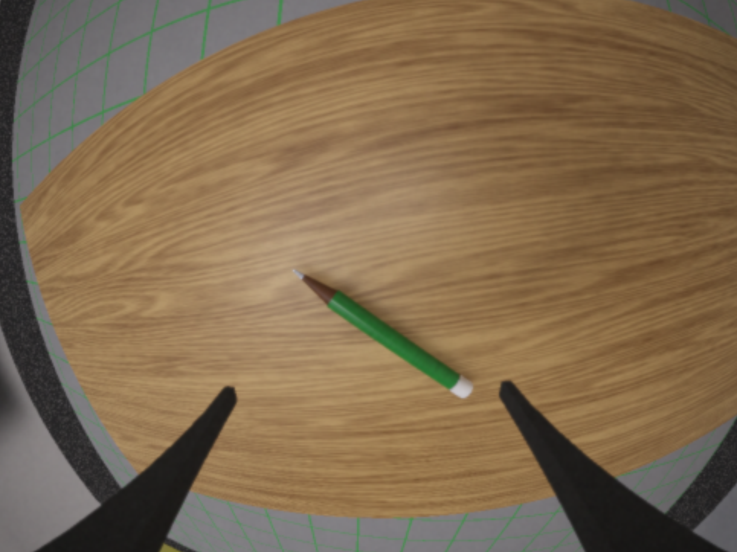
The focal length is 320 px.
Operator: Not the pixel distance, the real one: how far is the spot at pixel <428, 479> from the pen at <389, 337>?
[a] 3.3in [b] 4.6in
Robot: b
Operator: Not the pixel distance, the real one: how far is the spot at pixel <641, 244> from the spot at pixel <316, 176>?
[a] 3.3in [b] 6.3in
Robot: b
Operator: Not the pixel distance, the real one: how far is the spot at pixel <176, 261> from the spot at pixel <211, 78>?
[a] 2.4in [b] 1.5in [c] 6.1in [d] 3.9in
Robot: d
